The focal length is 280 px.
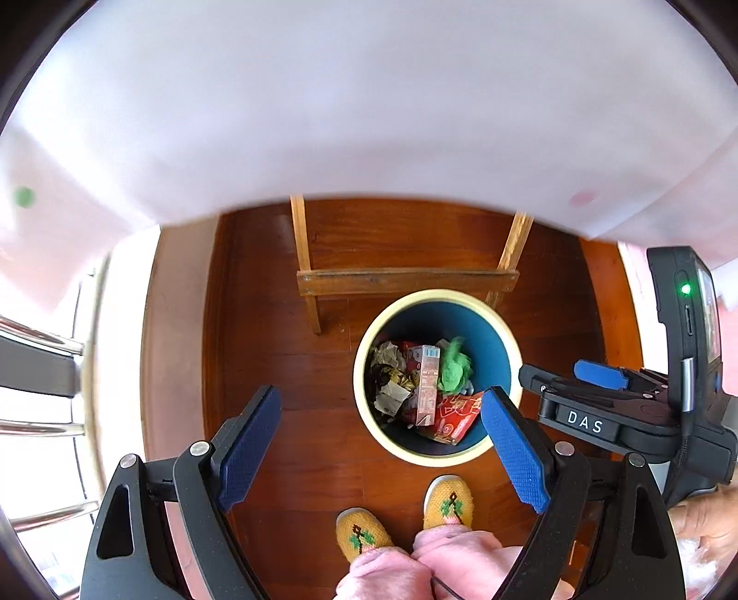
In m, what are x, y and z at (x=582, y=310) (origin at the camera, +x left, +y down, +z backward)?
(-0.616, -0.018, -0.706)

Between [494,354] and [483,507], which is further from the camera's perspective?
[483,507]

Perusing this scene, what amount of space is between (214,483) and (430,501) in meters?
0.584

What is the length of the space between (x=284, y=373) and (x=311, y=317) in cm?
13.8

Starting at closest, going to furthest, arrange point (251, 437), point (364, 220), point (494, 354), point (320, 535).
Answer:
point (251, 437) < point (494, 354) < point (320, 535) < point (364, 220)

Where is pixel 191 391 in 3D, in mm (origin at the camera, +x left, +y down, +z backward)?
(341, 135, -423)

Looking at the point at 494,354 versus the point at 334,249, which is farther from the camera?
the point at 334,249

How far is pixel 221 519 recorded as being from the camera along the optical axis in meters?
0.047

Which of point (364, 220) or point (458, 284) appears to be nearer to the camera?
point (458, 284)

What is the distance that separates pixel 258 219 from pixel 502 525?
3.312ft

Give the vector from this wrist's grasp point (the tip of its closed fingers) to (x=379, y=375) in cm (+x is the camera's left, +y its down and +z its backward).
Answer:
(0.0, 6.4, -33.5)

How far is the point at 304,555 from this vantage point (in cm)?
47.3

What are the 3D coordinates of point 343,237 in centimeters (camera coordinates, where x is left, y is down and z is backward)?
(9.0, -19.5, -68.9)

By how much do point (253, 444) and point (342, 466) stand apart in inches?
21.03

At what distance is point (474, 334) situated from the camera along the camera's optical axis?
44.5cm

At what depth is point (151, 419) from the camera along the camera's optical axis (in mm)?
278

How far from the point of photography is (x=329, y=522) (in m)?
0.506

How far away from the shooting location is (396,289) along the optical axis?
20.00 inches

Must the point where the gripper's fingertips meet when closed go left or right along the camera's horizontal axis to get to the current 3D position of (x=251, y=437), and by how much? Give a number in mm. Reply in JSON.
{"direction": "left", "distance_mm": 45}

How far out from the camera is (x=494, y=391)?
108mm

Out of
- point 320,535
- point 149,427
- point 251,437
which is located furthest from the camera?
point 320,535

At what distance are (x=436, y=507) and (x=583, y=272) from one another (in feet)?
2.638

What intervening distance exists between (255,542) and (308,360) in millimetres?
479

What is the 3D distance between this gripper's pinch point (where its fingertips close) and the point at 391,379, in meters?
0.340

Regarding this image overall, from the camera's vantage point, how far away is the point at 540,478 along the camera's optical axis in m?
0.063

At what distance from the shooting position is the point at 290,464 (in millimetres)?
533

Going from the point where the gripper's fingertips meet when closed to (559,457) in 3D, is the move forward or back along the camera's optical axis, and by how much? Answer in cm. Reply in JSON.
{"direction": "back", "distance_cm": 6.2}
